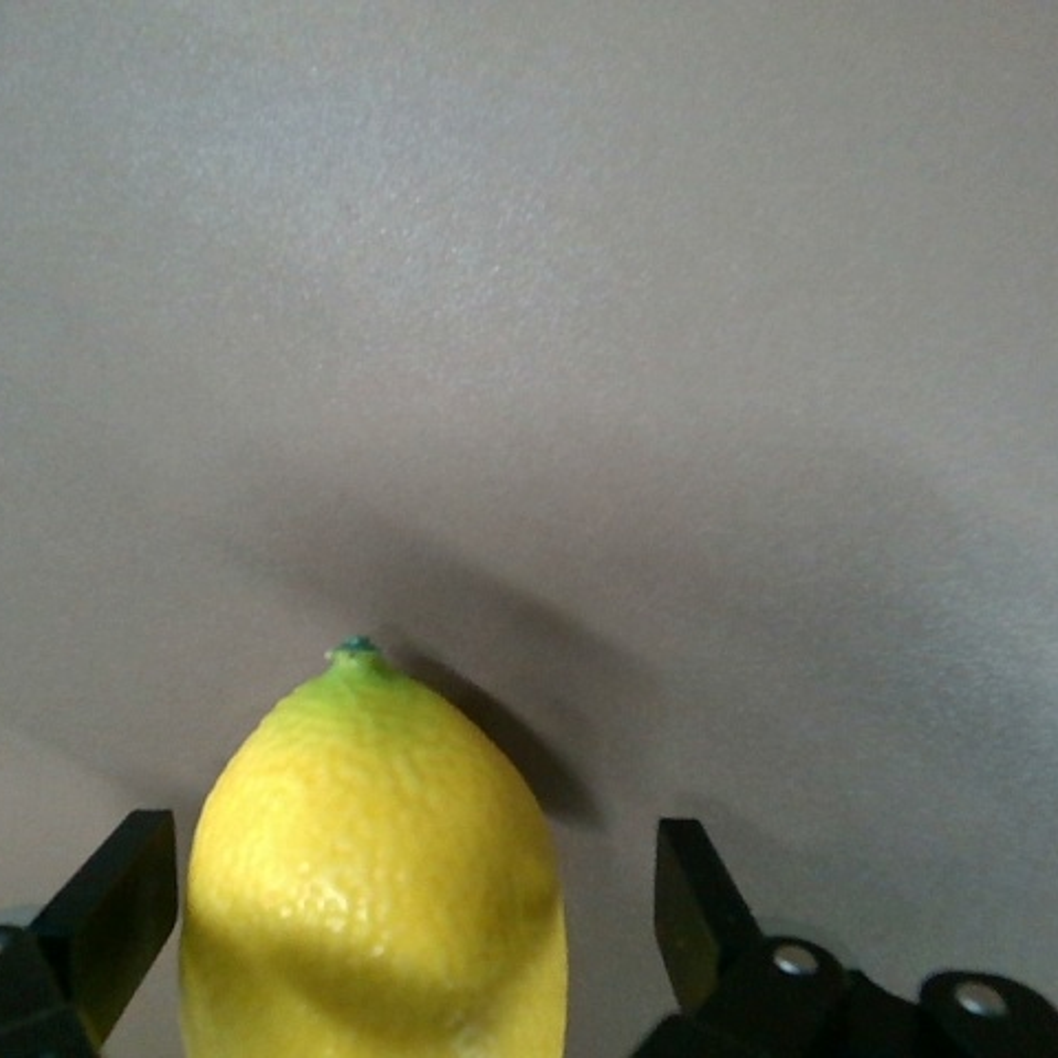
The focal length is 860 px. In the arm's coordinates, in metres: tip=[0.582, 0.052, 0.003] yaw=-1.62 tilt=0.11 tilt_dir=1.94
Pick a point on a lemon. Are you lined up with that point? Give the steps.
Lemon: pixel (378, 884)
Spot straight below the gripper: (416, 861)
Error right in the picture ≈ 0.002 m
Error up in the picture ≈ 0.020 m (as if seen from straight overhead; perspective puts the point's pixel below the landing spot)
Picture right, in the arm's axes = (cos(yaw), sin(yaw)) = (cos(-1.62), sin(-1.62)) = (-0.049, -0.999)
Picture up, in the arm's axes = (-sin(yaw), cos(yaw)) = (0.999, -0.049)
Move = error right × picture right + error up × picture up = 0.002 × (-0.049, -0.999) + 0.020 × (0.999, -0.049) = (0.020, -0.003) m
New position = tip + move = (0.582, 0.052) + (0.020, -0.003) = (0.602, 0.049) m
Length of the move = √(0.020² + (-0.003)²) = 0.02022 m
Lined up (within 0.02 m)? 0.02022 ≥ 0.02, so no
